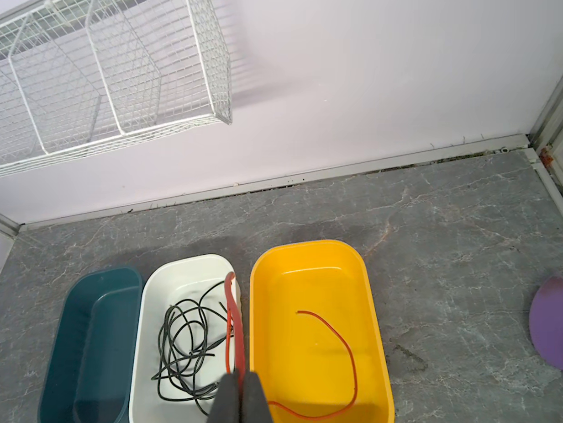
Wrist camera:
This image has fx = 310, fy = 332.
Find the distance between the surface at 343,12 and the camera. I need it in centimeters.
40.7 centimeters, roughly.
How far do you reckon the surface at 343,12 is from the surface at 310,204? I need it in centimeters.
The distance is about 28.4 centimeters.
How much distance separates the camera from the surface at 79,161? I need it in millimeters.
Maybe 588 millimeters.
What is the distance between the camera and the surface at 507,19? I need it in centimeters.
The surface at 507,19 sits about 43.1 centimeters away.
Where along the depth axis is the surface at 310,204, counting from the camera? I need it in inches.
Somewhere near 22.9 inches.
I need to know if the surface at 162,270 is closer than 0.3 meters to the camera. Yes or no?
No.
